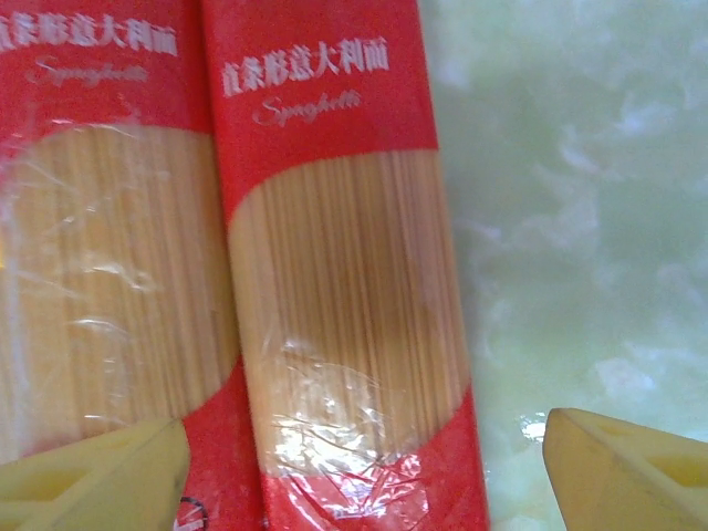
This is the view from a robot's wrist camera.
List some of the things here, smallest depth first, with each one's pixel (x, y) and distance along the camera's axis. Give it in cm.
red spaghetti package: [117, 310]; 14.6 cm
red spaghetti package: [350, 315]; 15.2 cm

